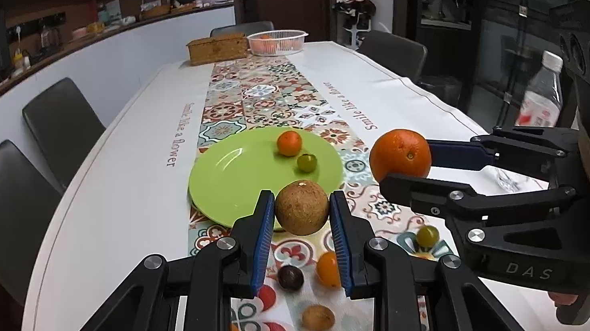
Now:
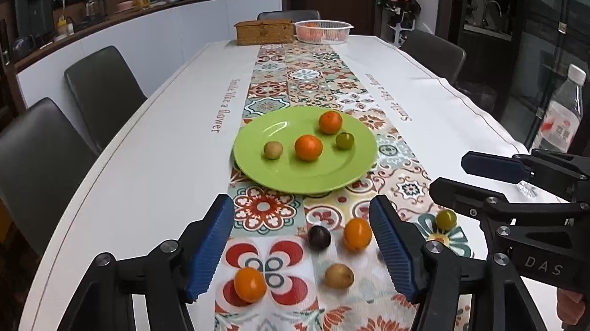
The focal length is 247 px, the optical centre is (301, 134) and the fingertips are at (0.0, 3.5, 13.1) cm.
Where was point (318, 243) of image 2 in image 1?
[290, 284]
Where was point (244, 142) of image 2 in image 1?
[200, 175]
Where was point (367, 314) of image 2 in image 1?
out of view
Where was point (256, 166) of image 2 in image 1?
[214, 202]
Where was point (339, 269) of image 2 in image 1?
[317, 313]
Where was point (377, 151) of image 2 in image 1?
[343, 169]
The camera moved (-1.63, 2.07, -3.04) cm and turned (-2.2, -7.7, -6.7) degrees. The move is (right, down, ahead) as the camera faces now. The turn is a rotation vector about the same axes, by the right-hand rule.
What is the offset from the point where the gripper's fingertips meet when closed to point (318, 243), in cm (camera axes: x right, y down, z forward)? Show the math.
Same point in image 1: (290, 284)
Lens distortion: too large to triangulate
Depth ≈ 23.5 cm
Right of the camera ≈ 1.8 cm
Down from the camera ≈ 11.1 cm
From the fingertips = (right, down, depth) − fingertips = (1.8, 11.1, 23.5) − (0.0, 3.5, 13.1) = (1.8, 7.6, 10.4) cm
Would the fingertips close on that exact spot? no
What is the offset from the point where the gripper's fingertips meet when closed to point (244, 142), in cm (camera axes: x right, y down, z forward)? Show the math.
Same point in image 1: (200, 175)
Lens distortion: too large to triangulate
Depth ≈ 38.2 cm
Right of the camera = (x − centre x) × depth ÷ focal length = (244 − 301) × 38.2 ÷ 247 = -8.8 cm
Down from the camera = (y − centre y) × depth ÷ focal length = (142 − 134) × 38.2 ÷ 247 = 1.2 cm
From the fingertips = (right, down, depth) − fingertips = (-8.8, 1.2, 38.2) − (0.0, 3.5, 13.1) = (-8.8, -2.3, 25.1) cm
Would the fingertips close on that exact spot? no
